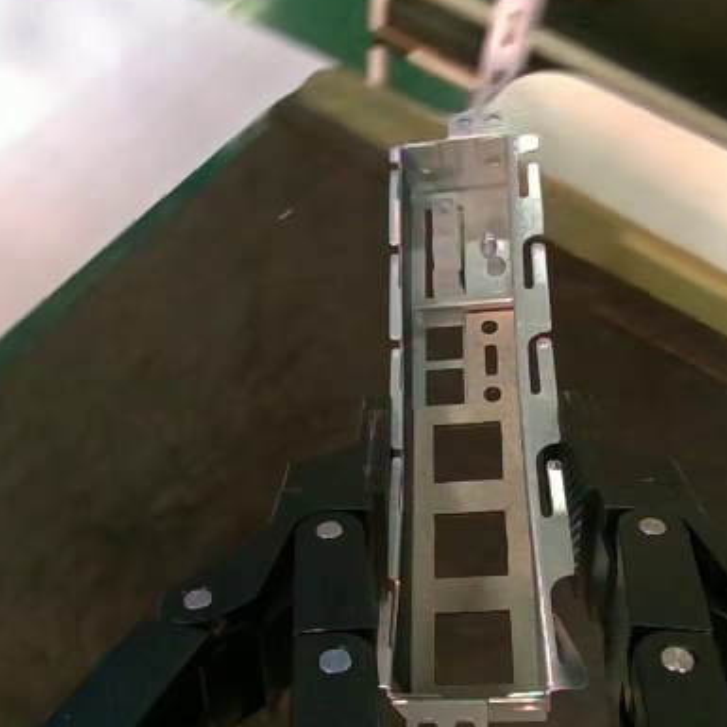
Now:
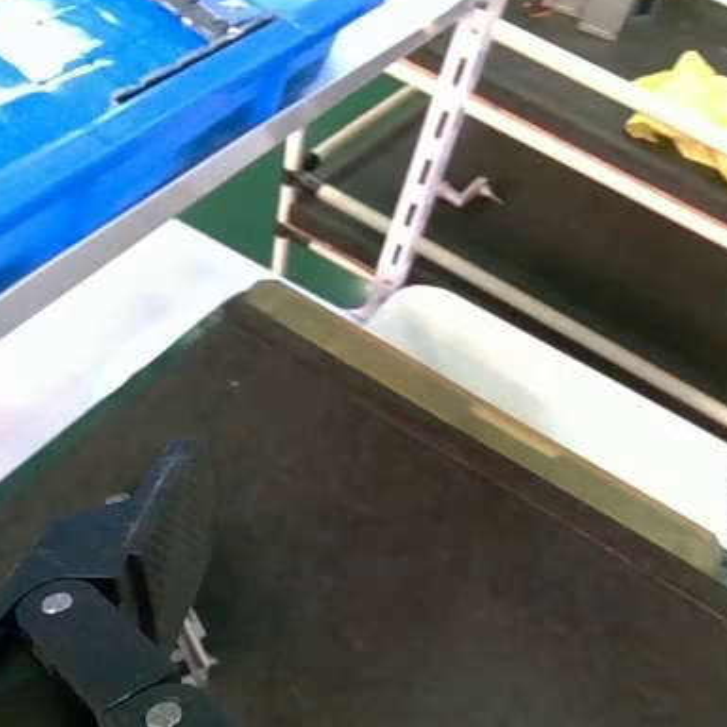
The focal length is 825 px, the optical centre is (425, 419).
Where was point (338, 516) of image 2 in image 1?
hidden
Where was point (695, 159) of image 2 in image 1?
out of view
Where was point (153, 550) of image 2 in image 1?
on the gripper
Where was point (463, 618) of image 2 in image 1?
hidden
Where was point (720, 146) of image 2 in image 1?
out of view
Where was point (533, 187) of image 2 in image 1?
out of view
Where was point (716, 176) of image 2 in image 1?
out of view
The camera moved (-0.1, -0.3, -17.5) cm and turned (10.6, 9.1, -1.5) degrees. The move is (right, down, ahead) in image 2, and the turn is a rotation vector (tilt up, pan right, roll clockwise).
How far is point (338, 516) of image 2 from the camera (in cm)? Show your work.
Match in image 1: hidden, so can't triangulate
Estimated depth ≈ 55.8 cm
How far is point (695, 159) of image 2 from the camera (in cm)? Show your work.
Match in image 1: out of view, so can't triangulate
Estimated depth ≈ 124.5 cm
